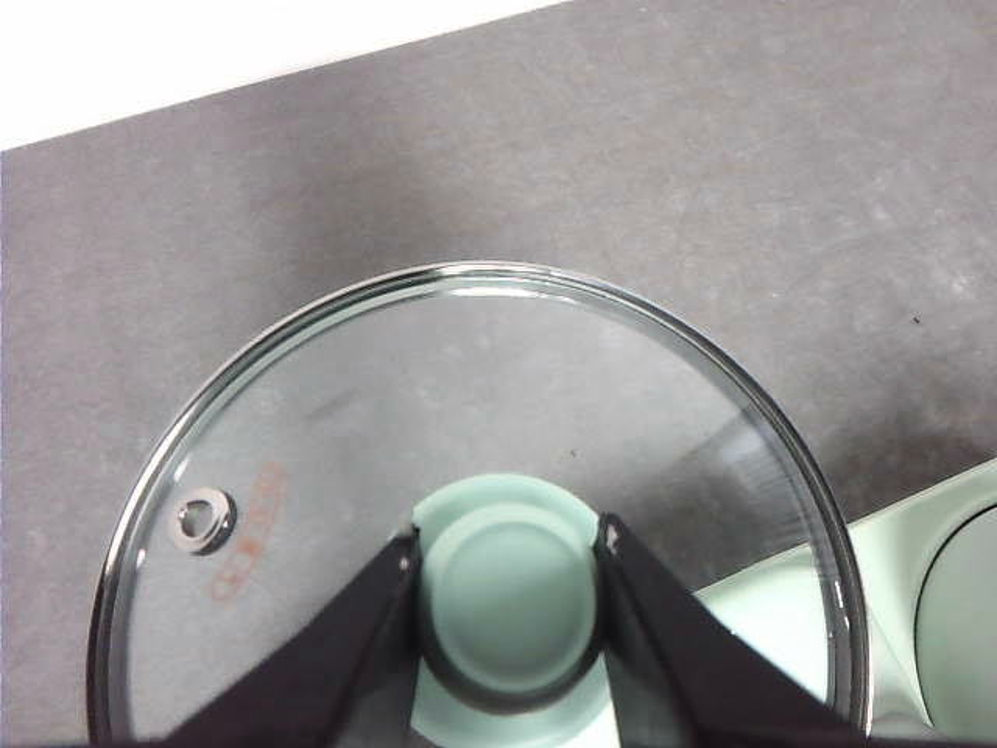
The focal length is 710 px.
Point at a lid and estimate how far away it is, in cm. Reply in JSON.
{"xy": [541, 382], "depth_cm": 37.0}
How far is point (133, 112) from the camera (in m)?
0.430
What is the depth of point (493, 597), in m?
0.104
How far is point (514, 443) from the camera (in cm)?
36.8
